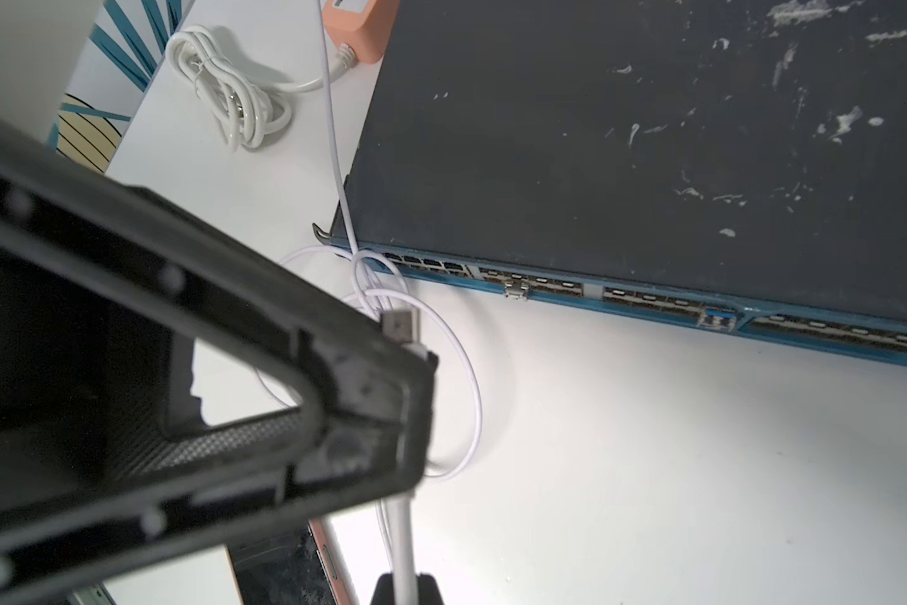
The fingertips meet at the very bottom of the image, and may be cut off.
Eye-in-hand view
Estimate how much forward motion is left before the fingertips come level with the phone.
=> Approx. 12.0 cm.
Compute the lateral displacement of the phone from the center of the fingertips.
=> 7.4 cm to the left.
